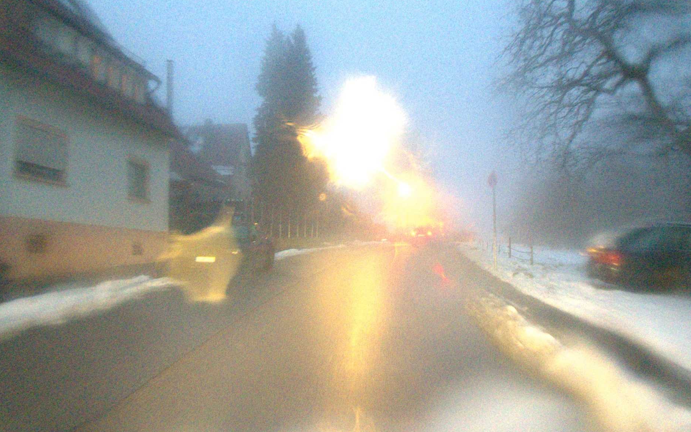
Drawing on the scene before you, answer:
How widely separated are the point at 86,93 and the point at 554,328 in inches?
525

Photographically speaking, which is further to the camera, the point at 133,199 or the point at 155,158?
the point at 155,158

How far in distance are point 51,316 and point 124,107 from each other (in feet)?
34.1

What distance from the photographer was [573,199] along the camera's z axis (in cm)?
1412

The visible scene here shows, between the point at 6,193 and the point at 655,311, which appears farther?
the point at 6,193

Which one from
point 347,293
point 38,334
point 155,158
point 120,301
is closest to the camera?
point 38,334

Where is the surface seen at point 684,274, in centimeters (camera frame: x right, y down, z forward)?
(595, 98, 1045)

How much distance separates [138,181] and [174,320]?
11.9 m

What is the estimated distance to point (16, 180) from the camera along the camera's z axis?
13.8m

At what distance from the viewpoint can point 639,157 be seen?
17813 millimetres

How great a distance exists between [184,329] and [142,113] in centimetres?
1259

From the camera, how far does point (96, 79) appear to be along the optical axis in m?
17.4

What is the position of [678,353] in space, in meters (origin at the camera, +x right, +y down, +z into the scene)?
(3.42, 1.35, 6.09)

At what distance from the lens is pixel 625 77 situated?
44.5 ft

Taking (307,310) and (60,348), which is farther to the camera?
(307,310)

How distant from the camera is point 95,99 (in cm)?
1650

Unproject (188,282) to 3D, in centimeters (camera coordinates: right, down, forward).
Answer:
(-373, 152, 1434)

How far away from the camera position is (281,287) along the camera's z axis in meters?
13.8

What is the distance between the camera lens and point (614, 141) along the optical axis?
17.1 meters

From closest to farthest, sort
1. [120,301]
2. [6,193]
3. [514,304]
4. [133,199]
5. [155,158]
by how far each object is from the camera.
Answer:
[514,304] → [120,301] → [6,193] → [133,199] → [155,158]

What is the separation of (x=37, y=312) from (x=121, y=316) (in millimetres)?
1291

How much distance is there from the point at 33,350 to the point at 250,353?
2502 millimetres

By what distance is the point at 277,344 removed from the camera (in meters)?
7.22
